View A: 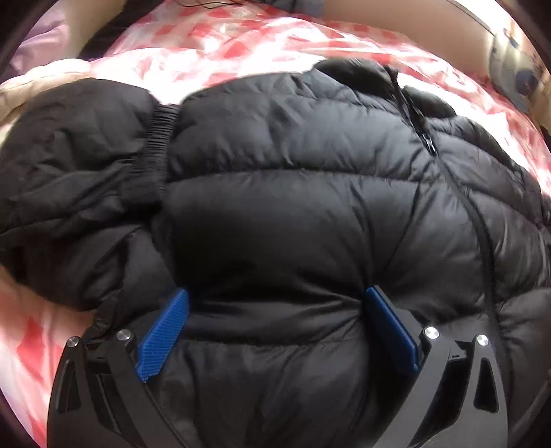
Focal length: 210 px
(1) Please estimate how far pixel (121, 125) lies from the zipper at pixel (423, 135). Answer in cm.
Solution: around 27.3 centimeters
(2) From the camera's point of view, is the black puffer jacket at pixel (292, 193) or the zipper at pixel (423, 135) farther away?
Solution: the zipper
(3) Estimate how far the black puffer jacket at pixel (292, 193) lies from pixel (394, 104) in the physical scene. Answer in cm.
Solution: around 18.7 centimeters
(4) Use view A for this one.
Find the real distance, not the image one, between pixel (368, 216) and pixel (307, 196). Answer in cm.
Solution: around 3.3 centimeters
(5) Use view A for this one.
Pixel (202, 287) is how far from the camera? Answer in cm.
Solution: around 10.0 centimeters
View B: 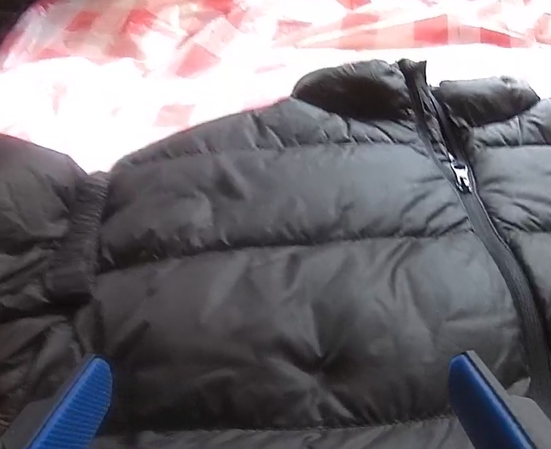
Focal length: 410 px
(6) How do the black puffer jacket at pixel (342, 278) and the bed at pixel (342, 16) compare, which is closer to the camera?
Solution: the black puffer jacket
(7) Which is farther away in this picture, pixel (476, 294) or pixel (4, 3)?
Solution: pixel (4, 3)
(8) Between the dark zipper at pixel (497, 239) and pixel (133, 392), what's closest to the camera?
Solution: pixel (133, 392)
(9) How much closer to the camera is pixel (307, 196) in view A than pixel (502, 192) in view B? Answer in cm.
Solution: 11.9 centimeters
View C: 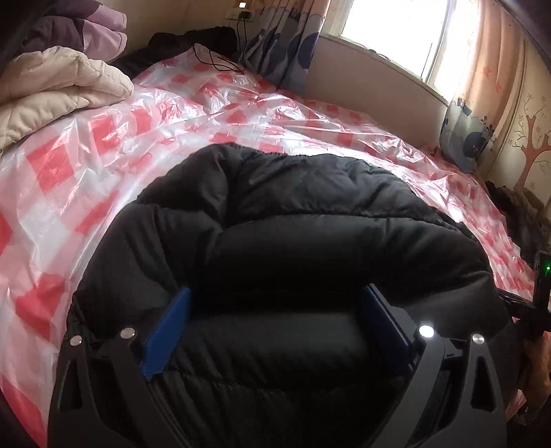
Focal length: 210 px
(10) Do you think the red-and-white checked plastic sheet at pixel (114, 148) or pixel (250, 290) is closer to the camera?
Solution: pixel (250, 290)
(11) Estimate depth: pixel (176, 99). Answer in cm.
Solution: around 39.5 centimeters
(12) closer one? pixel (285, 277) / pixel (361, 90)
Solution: pixel (285, 277)
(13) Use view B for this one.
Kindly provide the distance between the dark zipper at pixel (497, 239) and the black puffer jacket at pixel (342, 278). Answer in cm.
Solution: around 9.0 centimeters
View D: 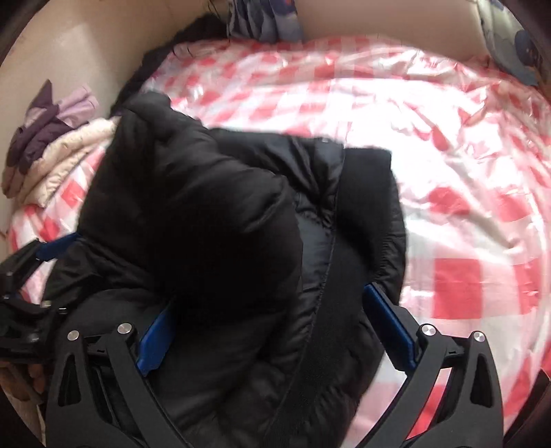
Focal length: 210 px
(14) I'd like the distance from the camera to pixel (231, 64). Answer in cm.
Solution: around 55.1 centimeters
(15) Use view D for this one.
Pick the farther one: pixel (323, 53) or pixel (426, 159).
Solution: pixel (323, 53)
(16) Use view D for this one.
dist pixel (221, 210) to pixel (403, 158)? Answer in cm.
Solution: around 24.9 centimeters
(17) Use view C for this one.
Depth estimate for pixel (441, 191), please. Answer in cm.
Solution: around 55.4 centimeters
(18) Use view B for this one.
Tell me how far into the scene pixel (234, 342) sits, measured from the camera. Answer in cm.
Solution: around 15.7 centimeters
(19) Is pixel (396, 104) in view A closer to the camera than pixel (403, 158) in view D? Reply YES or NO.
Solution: YES
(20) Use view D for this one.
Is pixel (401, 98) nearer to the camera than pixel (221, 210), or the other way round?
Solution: pixel (221, 210)
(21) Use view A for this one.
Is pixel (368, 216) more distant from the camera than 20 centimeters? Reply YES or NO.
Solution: NO
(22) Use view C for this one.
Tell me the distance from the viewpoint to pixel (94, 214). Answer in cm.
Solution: around 15.2 centimeters
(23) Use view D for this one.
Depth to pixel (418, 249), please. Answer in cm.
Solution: around 17.4 centimeters
